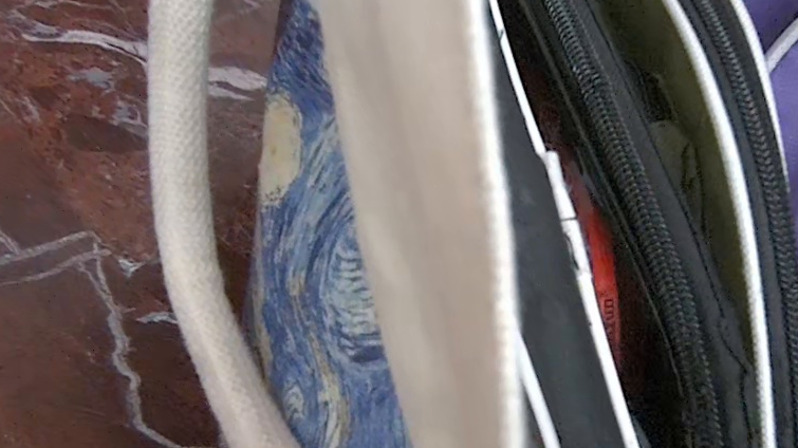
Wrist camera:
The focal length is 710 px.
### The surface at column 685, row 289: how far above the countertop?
16.2 cm

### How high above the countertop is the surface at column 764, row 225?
17.3 cm

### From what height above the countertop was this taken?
24.2 cm

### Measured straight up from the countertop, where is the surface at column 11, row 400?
0.0 cm

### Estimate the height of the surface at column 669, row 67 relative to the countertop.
16.8 cm

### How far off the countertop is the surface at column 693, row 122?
16.9 cm

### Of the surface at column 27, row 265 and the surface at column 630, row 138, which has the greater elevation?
the surface at column 630, row 138

